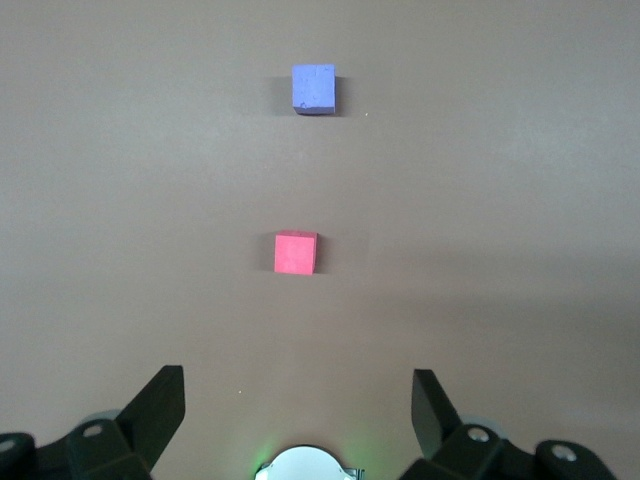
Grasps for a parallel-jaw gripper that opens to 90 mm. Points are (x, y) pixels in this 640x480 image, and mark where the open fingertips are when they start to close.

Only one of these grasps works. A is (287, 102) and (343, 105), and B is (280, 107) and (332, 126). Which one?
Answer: A

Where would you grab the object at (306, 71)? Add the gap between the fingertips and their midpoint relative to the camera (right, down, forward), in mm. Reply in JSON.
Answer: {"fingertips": [[289, 91], [341, 91]], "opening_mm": 80, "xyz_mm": [-12, -232, 588]}

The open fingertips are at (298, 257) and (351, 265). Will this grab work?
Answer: No

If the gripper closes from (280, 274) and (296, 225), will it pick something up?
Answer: Yes

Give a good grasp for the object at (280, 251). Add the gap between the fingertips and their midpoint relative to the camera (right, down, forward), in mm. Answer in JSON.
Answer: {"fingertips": [[272, 249], [322, 253]], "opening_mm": 81, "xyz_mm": [-42, 11, 630]}

